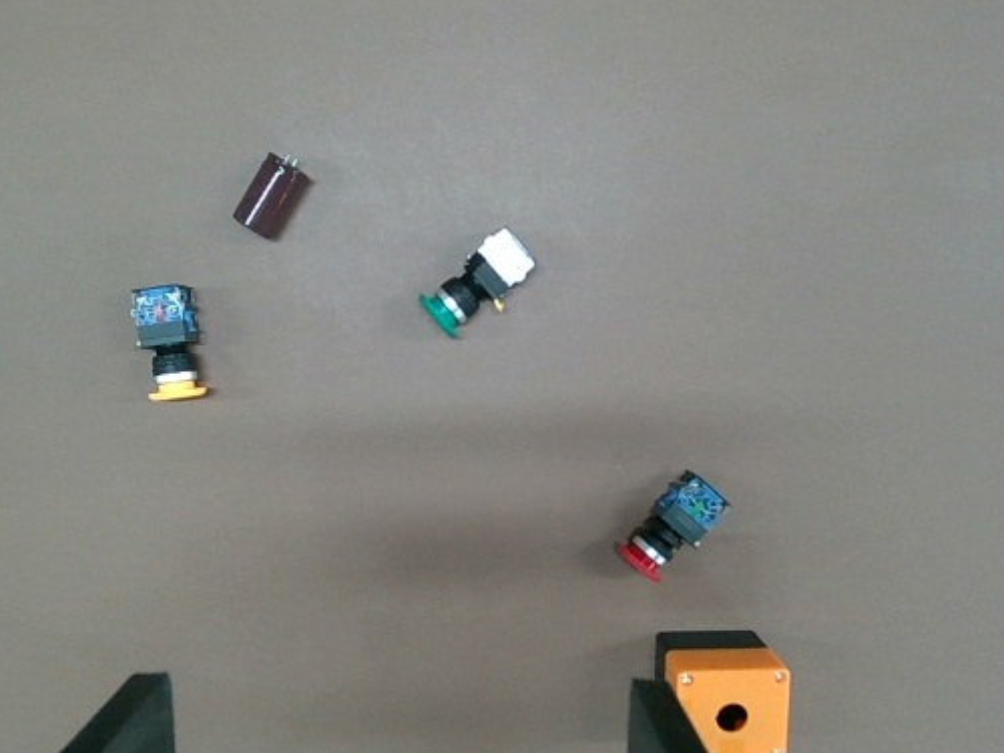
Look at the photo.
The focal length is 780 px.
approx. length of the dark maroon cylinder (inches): 2.2
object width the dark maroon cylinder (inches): 1.3
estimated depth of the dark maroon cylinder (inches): 20.4
